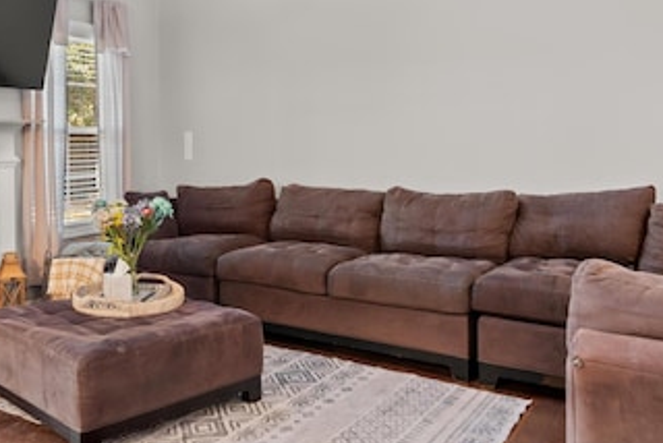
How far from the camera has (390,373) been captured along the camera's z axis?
3816 millimetres

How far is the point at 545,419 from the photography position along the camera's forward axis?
11.0ft

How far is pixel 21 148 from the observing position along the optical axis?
4538 mm

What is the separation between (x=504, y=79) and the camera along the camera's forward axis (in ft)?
15.3

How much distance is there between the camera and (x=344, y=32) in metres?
5.05

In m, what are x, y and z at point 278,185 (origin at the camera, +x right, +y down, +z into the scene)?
(-0.42, -0.28, 5.39)

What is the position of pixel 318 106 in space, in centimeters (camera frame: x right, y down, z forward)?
(-11, -86, 518)

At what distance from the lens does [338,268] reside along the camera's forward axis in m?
4.09

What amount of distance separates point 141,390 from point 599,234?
8.71 ft

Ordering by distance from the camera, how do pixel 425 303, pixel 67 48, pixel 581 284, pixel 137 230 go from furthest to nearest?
pixel 67 48
pixel 425 303
pixel 137 230
pixel 581 284

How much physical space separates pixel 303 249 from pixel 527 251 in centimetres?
130

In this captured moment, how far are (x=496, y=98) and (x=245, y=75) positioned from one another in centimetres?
191

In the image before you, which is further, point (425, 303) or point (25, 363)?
point (425, 303)

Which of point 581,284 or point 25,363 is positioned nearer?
point 581,284

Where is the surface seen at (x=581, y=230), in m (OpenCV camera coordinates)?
(1.34, 0.03, 4.17)

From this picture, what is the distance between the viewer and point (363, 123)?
5.05m

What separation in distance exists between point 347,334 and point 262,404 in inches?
37.0

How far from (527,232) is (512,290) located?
2.51 feet

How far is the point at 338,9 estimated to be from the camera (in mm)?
5053

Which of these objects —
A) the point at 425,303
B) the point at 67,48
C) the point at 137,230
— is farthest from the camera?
the point at 67,48

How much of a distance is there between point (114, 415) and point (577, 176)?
10.3ft

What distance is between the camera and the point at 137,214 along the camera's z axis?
3152 millimetres
